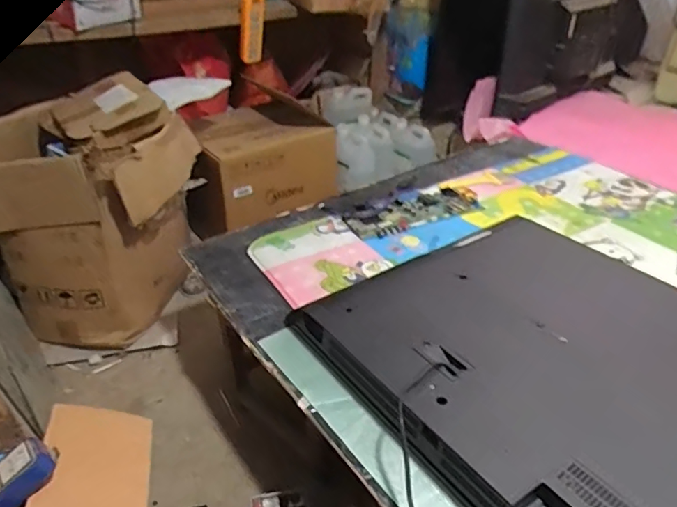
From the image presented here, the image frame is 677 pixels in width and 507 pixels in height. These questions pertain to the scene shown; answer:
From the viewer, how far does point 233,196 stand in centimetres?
133.7

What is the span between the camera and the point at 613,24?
187.0 centimetres

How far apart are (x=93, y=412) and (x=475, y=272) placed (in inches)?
23.33

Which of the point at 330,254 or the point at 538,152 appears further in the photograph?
the point at 538,152

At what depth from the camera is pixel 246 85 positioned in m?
1.851

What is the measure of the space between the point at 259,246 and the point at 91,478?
525mm

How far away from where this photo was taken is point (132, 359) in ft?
3.780

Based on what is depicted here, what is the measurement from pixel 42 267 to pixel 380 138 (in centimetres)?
110.7

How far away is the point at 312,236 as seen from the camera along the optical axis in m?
1.074

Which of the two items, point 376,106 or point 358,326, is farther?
point 376,106

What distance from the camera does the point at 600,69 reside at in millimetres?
1882

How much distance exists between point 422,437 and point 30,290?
0.879 meters

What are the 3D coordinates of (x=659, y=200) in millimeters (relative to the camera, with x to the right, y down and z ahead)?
(669, -112, 1160)

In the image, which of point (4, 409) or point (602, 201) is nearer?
point (4, 409)

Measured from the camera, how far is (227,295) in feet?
3.041

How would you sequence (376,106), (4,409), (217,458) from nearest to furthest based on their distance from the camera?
(4,409) → (217,458) → (376,106)

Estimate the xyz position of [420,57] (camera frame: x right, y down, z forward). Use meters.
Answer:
(0.273, -0.656, 1.807)

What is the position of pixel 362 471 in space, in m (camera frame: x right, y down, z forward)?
(0.028, 0.260, 0.642)

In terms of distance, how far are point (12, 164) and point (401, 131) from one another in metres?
1.170

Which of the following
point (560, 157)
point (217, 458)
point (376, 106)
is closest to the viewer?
point (217, 458)

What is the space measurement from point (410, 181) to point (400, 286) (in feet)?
1.615

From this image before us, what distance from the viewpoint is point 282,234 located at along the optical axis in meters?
1.107

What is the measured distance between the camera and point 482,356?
75.1 cm
